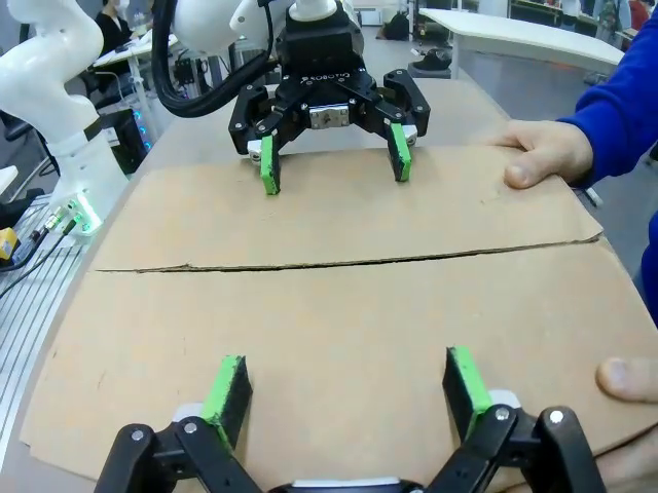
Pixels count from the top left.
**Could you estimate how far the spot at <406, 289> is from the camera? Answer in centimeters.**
17.4 centimeters

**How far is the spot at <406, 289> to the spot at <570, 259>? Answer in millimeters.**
99 millimeters

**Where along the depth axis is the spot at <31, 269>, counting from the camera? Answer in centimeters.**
51.4 centimeters

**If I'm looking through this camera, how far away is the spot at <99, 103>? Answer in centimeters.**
202.4 centimeters

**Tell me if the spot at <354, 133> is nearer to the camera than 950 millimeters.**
yes

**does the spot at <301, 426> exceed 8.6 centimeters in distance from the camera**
yes

